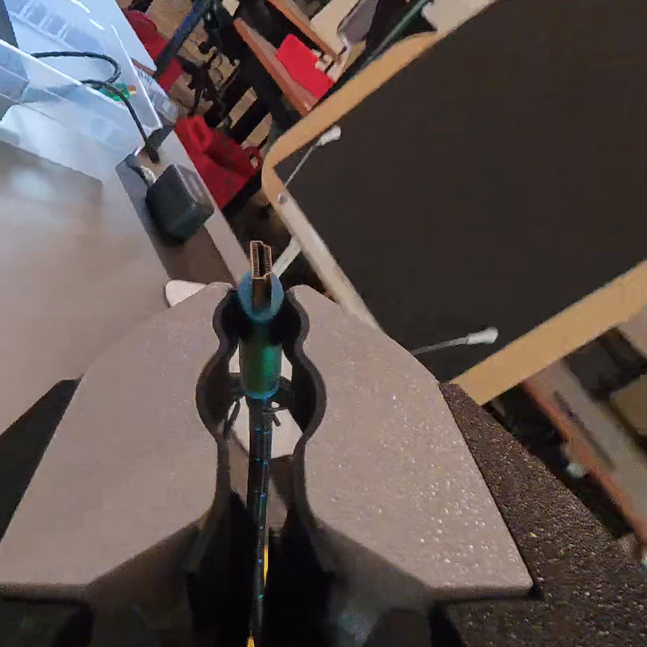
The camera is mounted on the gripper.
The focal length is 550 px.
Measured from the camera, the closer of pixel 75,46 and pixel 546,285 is pixel 546,285.
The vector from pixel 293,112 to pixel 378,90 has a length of 1819 mm.
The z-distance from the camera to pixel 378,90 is 559 mm.
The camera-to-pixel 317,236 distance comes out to 540 mm.
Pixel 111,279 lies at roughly 524 mm from the camera.
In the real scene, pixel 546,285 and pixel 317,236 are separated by 208 mm, point to point.
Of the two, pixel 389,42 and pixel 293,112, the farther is pixel 293,112.
